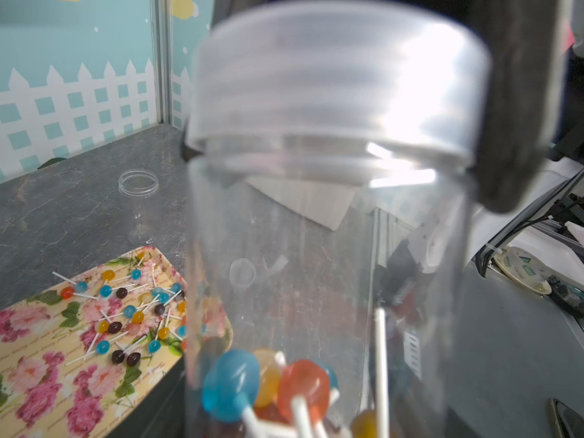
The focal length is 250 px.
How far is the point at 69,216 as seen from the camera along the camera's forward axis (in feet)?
1.256

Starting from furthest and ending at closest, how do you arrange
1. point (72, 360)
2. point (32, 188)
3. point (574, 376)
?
point (574, 376) > point (32, 188) > point (72, 360)

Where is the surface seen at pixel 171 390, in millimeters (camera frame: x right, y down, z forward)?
(-33, 44, 68)

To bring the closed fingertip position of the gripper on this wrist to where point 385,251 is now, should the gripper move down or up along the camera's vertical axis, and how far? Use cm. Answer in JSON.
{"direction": "up", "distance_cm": 3.9}

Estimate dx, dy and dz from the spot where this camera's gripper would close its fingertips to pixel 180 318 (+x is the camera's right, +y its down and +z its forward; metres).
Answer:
(-0.142, 0.071, 0.220)

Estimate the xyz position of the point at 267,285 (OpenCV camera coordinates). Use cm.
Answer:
(-0.6, 1.5, 6.1)

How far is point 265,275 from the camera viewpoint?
2.41 inches

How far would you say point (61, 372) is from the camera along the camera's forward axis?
24.7 centimetres

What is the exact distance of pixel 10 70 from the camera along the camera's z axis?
396 mm

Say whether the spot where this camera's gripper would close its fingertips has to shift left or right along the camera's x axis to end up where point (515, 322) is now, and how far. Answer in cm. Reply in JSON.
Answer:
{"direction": "right", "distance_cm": 43.7}

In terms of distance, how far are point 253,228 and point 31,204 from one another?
504mm

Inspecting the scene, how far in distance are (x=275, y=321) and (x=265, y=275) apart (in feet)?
0.036

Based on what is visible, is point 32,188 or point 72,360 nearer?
point 72,360

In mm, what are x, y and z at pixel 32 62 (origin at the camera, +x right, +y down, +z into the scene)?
(-450, -254, 416)

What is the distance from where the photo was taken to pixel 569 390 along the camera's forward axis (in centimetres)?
43.7

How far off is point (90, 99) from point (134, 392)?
1.825ft

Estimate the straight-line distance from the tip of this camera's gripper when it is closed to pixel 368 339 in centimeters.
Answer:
4.0

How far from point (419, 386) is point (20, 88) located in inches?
26.08

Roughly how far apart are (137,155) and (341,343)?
1.848ft

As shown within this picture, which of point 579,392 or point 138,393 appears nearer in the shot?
point 138,393

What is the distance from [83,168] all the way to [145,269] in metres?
0.252

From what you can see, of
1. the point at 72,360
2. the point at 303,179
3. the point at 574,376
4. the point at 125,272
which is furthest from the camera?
the point at 574,376

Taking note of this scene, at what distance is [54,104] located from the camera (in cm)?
46.6

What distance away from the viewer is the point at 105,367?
0.261m

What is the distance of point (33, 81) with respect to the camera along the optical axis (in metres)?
0.427

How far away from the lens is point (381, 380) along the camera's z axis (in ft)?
0.217

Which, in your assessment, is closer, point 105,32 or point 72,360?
point 72,360
